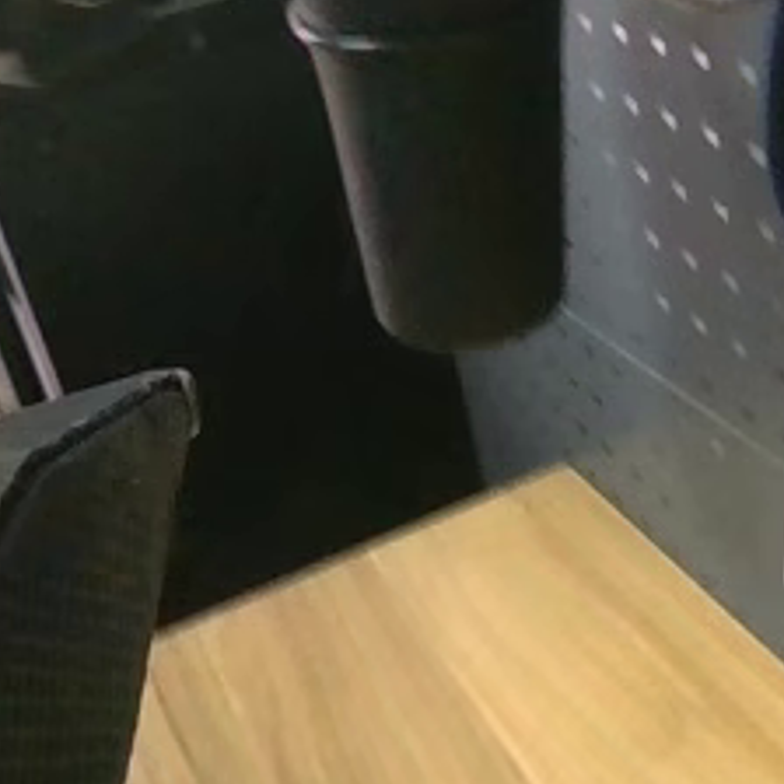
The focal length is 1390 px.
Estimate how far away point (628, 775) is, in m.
0.455
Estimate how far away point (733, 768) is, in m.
0.447
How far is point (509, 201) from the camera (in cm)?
38.2
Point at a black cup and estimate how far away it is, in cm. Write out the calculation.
Location: (439, 68)
Endpoints: (336, 147), (559, 105)
Size in pixels = √((559 - 336)² + (147 - 105)²) = 227 px
Physical size ≈ 6.2 cm
Depth = focal length · physical size / size in pixels = 1390 · 6.2 / 227 = 38.0 cm
